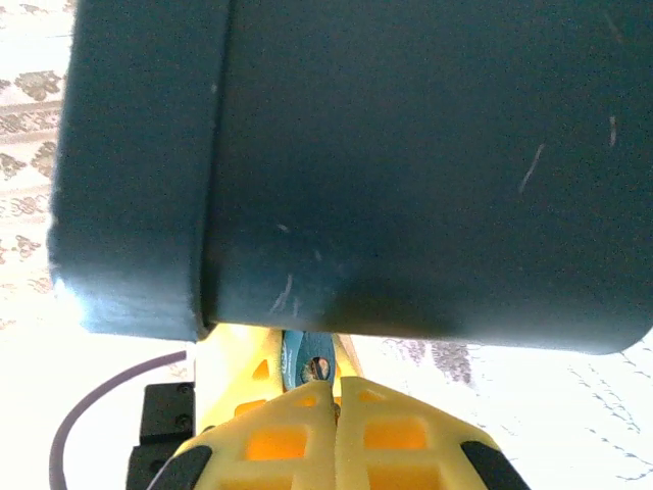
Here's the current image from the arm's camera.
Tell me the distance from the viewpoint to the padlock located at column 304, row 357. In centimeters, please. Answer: Approximately 10.8 centimeters.
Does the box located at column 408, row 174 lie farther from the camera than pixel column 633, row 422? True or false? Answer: false
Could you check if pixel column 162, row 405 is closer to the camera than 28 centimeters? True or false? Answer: true
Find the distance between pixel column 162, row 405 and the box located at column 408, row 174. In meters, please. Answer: ~0.158 meters
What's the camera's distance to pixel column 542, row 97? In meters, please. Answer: Roughly 0.054 meters.
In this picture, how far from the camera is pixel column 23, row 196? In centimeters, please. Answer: 68.6 centimeters or so.
